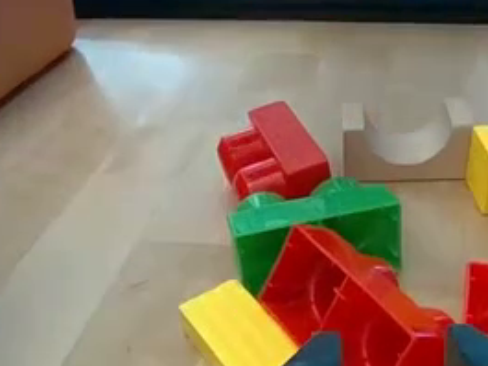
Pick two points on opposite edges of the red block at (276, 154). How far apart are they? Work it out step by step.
Actual span ≈ 4.0 cm
Edges: (234, 186), (306, 132)
Span in pixels = √((306 - 234)² + (186 - 132)²) = 90 px
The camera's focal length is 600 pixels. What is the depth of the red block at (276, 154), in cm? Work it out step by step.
Depth = focal length · actual span / span in pixels = 600 · 4.0 / 90 = 26.7 cm
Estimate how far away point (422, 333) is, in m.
0.161
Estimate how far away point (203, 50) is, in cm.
43.2
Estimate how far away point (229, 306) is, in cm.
20.6
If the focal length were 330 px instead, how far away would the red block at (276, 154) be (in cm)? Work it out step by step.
Depth = focal length · actual span / span in pixels = 330 · 4.0 / 90 = 14.7 cm
